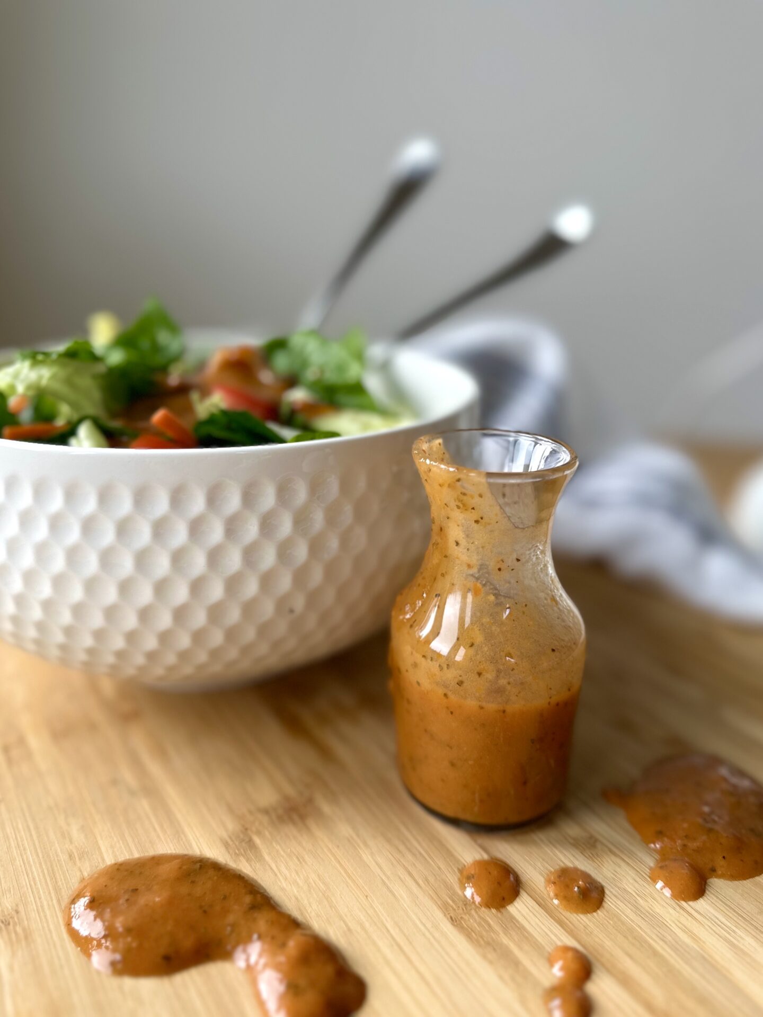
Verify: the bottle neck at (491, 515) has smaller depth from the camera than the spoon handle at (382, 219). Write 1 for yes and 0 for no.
1
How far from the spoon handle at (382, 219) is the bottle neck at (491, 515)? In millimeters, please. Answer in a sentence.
The distance is about 237 mm.
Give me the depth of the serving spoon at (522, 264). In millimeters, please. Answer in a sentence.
It's 563 mm away.
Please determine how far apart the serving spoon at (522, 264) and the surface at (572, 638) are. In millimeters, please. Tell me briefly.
Straight line: 189 mm.
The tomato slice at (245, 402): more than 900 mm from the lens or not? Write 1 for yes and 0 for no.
0
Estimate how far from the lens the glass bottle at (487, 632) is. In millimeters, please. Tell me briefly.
Somewhere near 430 mm.
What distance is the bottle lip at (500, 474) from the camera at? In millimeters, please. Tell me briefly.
Maybe 415 mm.
